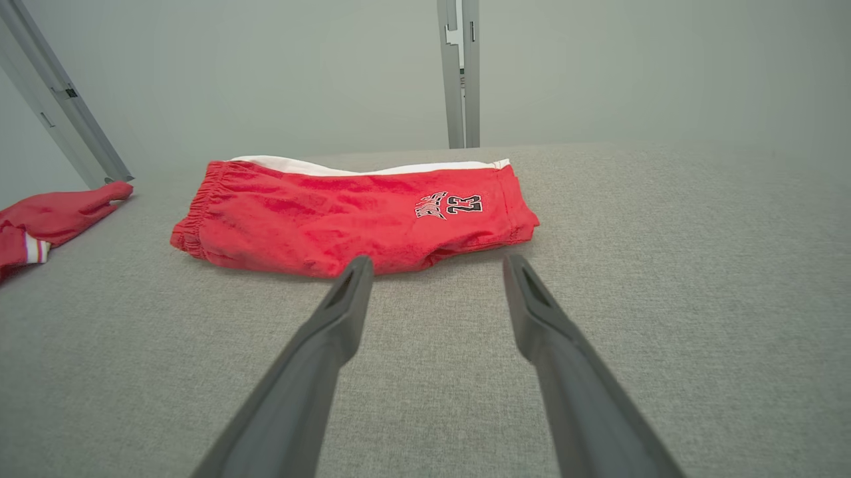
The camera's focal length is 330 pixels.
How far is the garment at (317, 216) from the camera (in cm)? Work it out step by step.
Physical size ≈ 30.2 cm
Opposite edges: (188, 215), (537, 220)
Size in the image = √((537 − 188)² + (220 − 215)²) = 349 px
Distance = focal length × physical size / size in the image = 330 × 30.2 / 349 = 28.6 cm
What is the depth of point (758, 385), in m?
0.174
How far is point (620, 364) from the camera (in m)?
0.193
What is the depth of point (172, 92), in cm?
79.8
